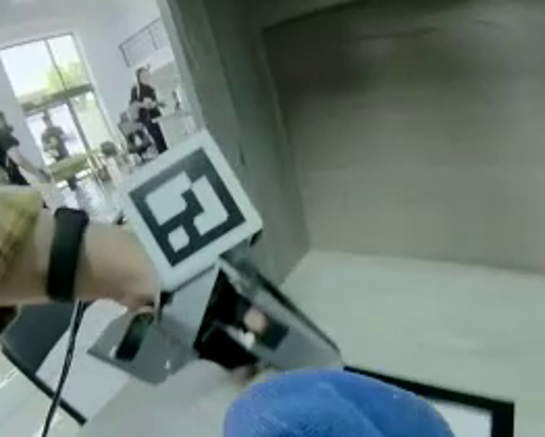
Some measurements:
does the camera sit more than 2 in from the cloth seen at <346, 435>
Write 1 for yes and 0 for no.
1
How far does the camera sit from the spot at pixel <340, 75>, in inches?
About 12.8 in
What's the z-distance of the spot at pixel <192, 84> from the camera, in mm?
About 259 mm
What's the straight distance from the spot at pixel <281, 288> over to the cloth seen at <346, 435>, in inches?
About 11.3 in
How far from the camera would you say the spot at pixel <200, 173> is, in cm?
About 17.2 cm
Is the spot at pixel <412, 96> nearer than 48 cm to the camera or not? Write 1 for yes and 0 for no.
1
